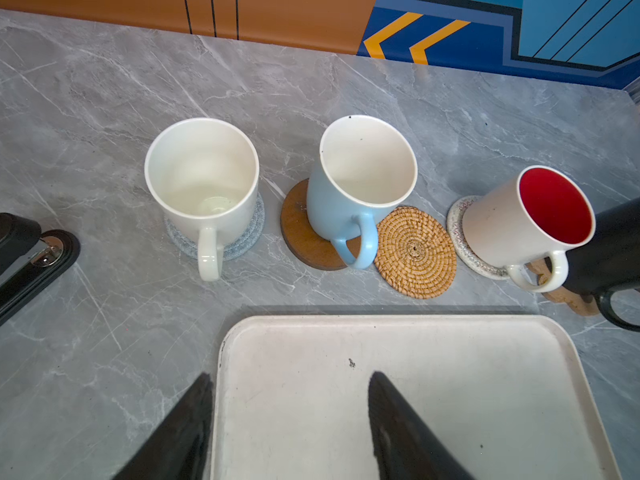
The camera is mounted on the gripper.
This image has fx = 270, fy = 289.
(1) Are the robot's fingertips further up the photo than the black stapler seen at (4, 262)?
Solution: No.
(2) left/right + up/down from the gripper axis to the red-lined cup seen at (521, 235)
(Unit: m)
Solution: To line the gripper up with the red-lined cup seen at (521, 235) in its own frame, it should move 0.233 m right and 0.033 m down.
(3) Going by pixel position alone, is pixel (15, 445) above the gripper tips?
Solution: No.
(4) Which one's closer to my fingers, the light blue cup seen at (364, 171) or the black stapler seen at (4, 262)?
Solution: Of the light blue cup seen at (364, 171) and the black stapler seen at (4, 262), the one the claw is nearest to is the light blue cup.
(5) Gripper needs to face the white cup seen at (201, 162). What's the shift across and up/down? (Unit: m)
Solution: To line the gripper up with the white cup seen at (201, 162), it should move 0.080 m left and 0.033 m up.
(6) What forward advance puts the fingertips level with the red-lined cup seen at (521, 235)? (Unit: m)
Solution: The fingertips would draw even with the red-lined cup seen at (521, 235) after a forward move of 0.176 m.
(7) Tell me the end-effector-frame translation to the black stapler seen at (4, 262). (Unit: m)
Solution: Measured from the fingertips in the end effector's frame, the black stapler seen at (4, 262) lies 0.227 m left, 0.027 m down and 0.124 m forward.
